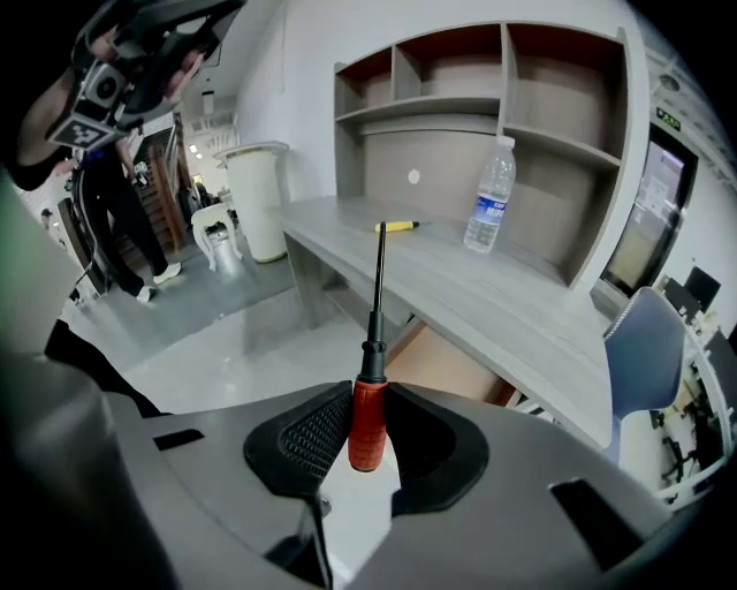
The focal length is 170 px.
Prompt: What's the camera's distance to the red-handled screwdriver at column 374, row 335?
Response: About 10.6 cm.

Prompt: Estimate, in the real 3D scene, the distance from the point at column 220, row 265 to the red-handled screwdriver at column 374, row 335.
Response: About 152.3 cm.

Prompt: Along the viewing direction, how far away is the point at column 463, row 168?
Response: About 41.7 cm.

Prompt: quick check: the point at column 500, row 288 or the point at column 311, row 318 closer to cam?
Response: The point at column 500, row 288.

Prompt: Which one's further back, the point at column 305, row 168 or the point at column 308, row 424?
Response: The point at column 305, row 168.

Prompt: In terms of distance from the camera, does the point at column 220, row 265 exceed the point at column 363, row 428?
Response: Yes.

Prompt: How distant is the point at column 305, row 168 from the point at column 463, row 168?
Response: About 107.1 cm.

